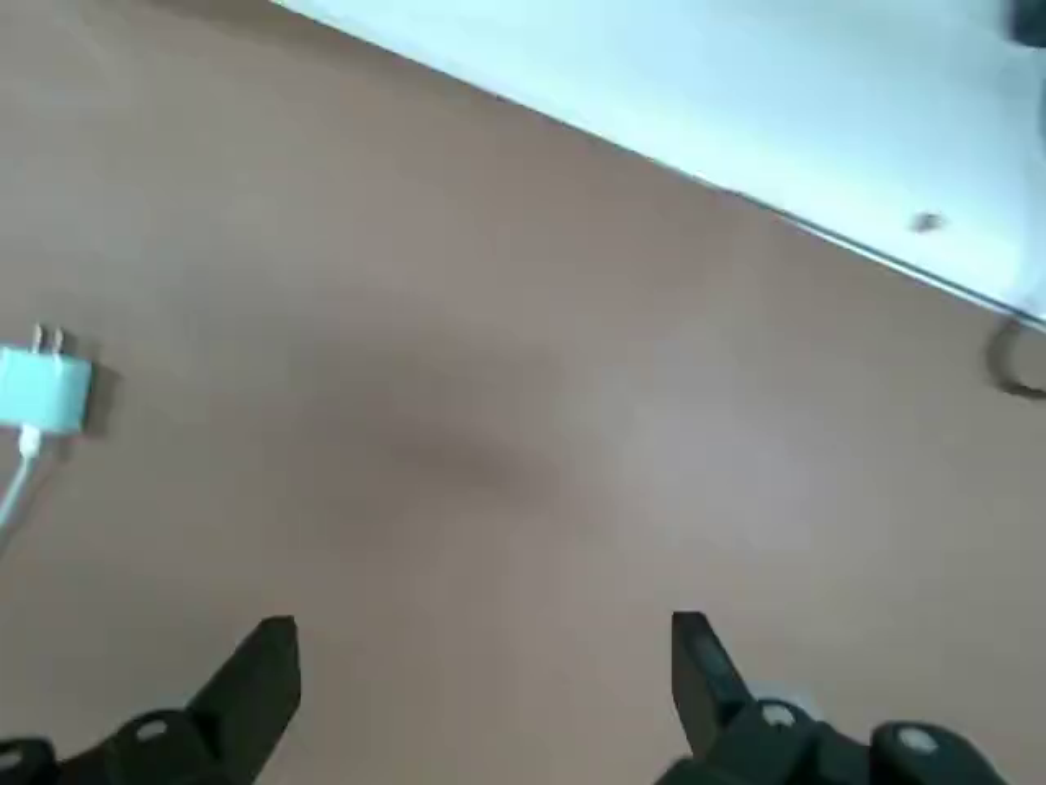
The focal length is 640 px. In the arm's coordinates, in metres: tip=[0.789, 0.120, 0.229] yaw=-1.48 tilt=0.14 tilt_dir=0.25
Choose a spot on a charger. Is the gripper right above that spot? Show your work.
Charger: at (44, 383)
Spot straight below the gripper: (520, 498)
Error right in the image ≈ -0.276 m
Error up in the image ≈ 0.069 m
Image right, in the arm's axes = (cos(yaw), sin(yaw)) = (cos(-1.48), sin(-1.48)) = (0.091, -0.996)
Image up, in the arm's axes = (-sin(yaw), cos(yaw)) = (0.996, 0.091)
Move = error right × image right + error up × image up = -0.276 × (0.091, -0.996) + 0.069 × (0.996, 0.091) = (0.044, 0.281) m
Goal = tip + move = (0.789, 0.120) + (0.044, 0.281) = (0.833, 0.401) m
Length of the move = √(0.044² + 0.281²) = 0.284 m
Lined up (within 0.02 m)? 0.284 ≥ 0.02, so no
